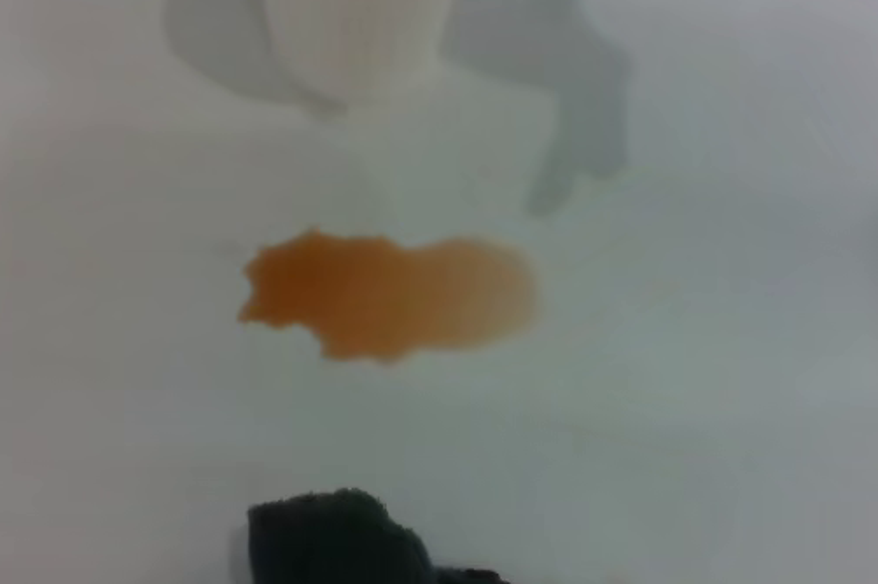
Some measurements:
### What size is the stain at (376, 299) along its longest edge?
approx. 79 millimeters

### Give me the direct distance from the stain at (376, 299) to the cup at (357, 11).
approx. 78 millimeters

